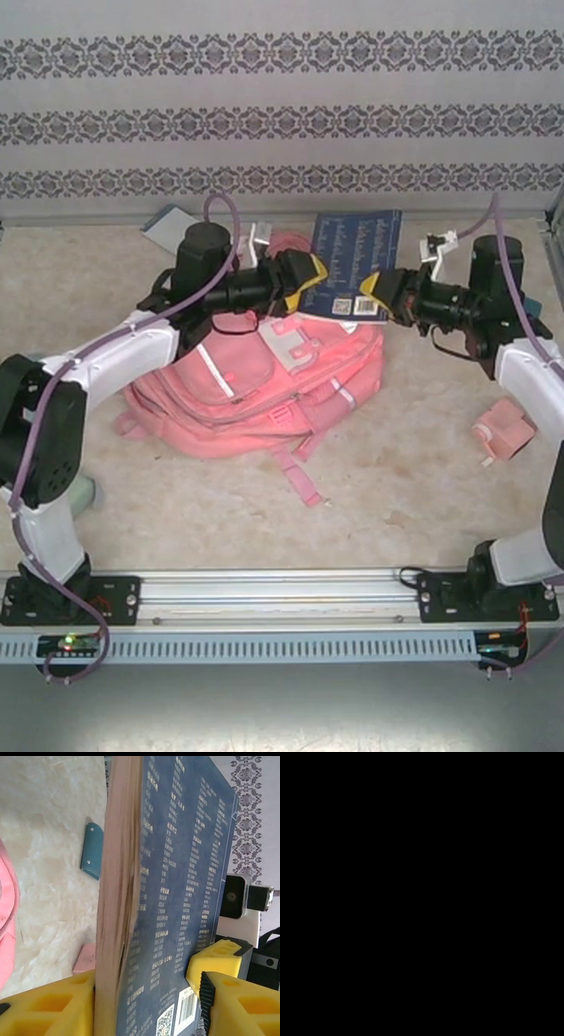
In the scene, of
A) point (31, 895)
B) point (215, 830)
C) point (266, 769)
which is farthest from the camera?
point (266, 769)

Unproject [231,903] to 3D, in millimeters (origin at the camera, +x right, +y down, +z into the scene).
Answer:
(88, 7, 216)

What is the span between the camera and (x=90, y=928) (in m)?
0.492

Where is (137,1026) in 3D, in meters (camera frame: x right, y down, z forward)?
(-0.001, 0.053, 0.093)

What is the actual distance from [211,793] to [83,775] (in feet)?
1.430

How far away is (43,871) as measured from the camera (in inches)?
14.44

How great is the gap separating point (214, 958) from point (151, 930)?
0.236ft

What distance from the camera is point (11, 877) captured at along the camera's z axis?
229 mm

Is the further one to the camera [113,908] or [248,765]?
[248,765]

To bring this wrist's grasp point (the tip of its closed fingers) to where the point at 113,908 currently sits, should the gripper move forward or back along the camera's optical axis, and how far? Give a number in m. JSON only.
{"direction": "back", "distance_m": 0.024}

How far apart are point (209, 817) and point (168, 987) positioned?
0.097 metres

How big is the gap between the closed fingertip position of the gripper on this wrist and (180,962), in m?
0.039

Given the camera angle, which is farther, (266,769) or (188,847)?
(266,769)

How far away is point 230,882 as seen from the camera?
21.4cm

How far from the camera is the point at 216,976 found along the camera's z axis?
8.1 centimetres

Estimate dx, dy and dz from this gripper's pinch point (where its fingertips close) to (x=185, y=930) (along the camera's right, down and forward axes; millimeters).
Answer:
(19, -16, 34)

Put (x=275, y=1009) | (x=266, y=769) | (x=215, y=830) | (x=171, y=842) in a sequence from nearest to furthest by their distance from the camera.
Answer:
(x=275, y=1009)
(x=171, y=842)
(x=215, y=830)
(x=266, y=769)

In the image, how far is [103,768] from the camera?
1.852 ft

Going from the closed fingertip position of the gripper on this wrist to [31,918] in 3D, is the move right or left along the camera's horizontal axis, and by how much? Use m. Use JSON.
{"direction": "left", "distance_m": 0.164}

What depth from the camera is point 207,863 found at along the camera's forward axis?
0.453 feet

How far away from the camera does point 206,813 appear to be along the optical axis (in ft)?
0.409

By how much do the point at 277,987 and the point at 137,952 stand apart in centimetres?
15.9

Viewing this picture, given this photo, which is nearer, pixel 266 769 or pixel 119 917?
pixel 119 917

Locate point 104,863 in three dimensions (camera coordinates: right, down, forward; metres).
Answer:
(-0.011, -0.010, 0.070)

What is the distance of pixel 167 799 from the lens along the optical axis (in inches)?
3.55

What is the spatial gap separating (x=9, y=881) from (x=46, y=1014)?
0.650 feet

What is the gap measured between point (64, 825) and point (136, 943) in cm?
39.0
